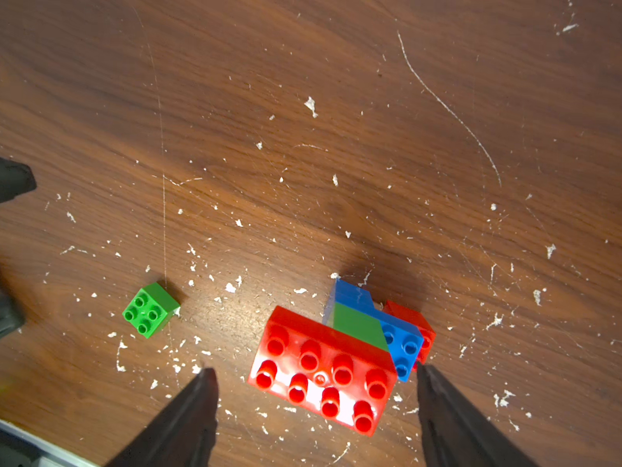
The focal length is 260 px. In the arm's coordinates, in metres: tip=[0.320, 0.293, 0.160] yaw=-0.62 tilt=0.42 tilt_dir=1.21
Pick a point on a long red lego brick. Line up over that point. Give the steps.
Long red lego brick: pixel (315, 367)
Where the gripper would land: (315, 355)
Error right in the picture ≈ 0.000 m
Error up in the picture ≈ -0.005 m
Picture right, in the arm's axes = (cos(yaw), sin(yaw)) = (cos(-0.62), sin(-0.62)) = (0.814, -0.581)
Picture up, in the arm's axes = (-sin(yaw), cos(yaw)) = (0.581, 0.814)
Move = error right × picture right + error up × picture up = 0.000 × (0.814, -0.581) + (-0.005) × (0.581, 0.814) = (-0.003, -0.004) m
New position = tip + move = (0.320, 0.293) + (-0.003, -0.004) = (0.317, 0.289) m
Distance to move = √((-0.003)² + (-0.004)²) = 0.005 m
Already lined up (within 0.02 m)? 0.005 < 0.02, so yes
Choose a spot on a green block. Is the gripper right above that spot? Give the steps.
Green block: pixel (152, 307)
Where the gripper would land: (315, 355)
Error right in the picture ≈ -0.152 m
Error up in the picture ≈ -0.018 m (measured parallel to the ground, though from here the point appears above the landing spot)
Picture right, in the arm's axes = (cos(yaw), sin(yaw)) = (cos(-0.62), sin(-0.62)) = (0.814, -0.581)
Picture up, in the arm's axes = (-sin(yaw), cos(yaw)) = (0.581, 0.814)
Move = error right × picture right + error up × picture up = -0.152 × (0.814, -0.581) + (-0.018) × (0.581, 0.814) = (-0.134, 0.074) m
New position = tip + move = (0.320, 0.293) + (-0.134, 0.074) = (0.186, 0.367) m
Distance to move = √((-0.134)² + 0.074²) = 0.153 m
Lined up (within 0.02 m)? 0.153 ≥ 0.02, so no
